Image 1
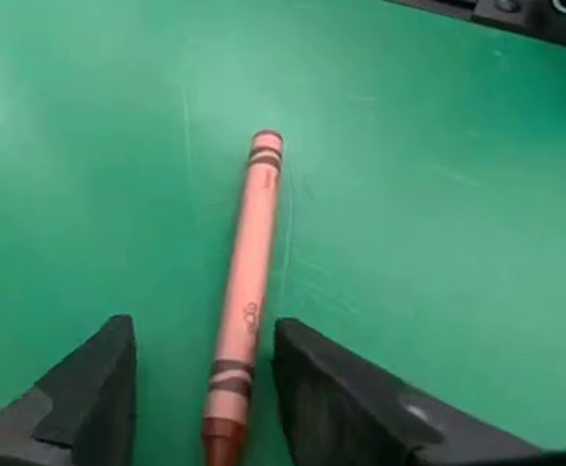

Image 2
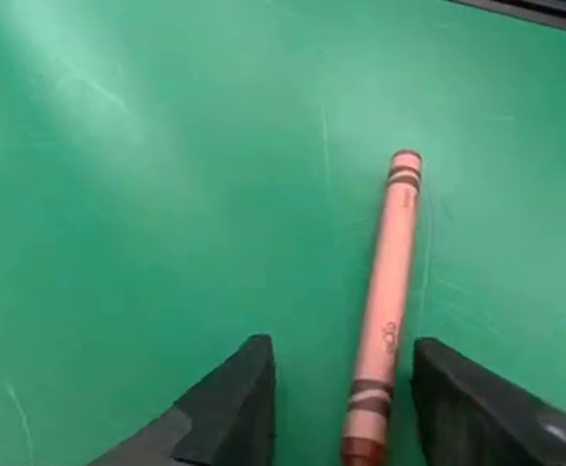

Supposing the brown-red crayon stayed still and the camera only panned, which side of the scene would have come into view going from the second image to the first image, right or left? right
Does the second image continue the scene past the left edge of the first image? yes
